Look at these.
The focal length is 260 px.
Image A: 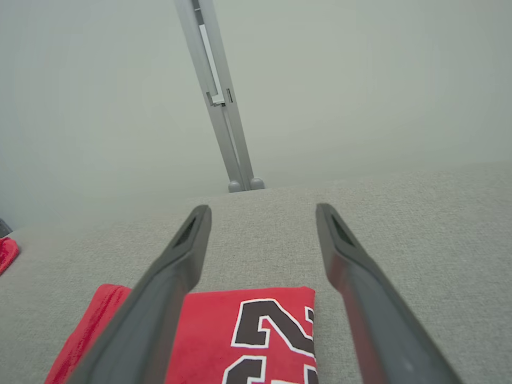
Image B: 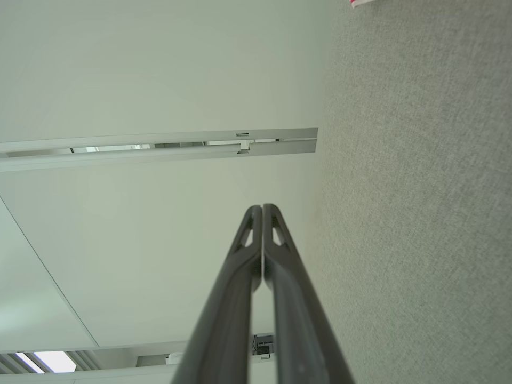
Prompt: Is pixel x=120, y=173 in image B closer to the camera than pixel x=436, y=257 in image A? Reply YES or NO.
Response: NO

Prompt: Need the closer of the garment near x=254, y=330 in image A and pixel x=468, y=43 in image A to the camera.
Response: garment near x=254, y=330 in image A

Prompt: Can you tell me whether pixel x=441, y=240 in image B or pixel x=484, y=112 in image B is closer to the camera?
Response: pixel x=484, y=112 in image B

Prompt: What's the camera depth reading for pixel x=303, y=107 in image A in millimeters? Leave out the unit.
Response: 666

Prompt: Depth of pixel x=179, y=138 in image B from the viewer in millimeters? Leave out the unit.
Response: 743

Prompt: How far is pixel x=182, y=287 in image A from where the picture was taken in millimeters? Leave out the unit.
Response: 78

